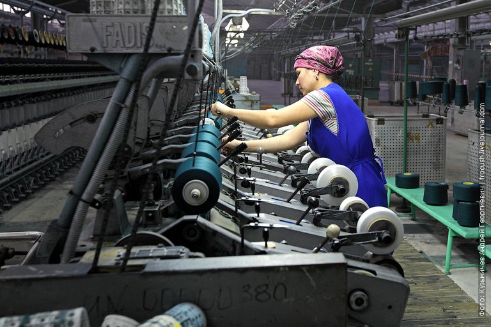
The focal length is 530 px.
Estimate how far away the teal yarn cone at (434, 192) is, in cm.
455.9
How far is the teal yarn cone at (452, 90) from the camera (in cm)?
705.9
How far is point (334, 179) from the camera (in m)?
2.387
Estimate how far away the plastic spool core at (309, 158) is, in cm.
368.2
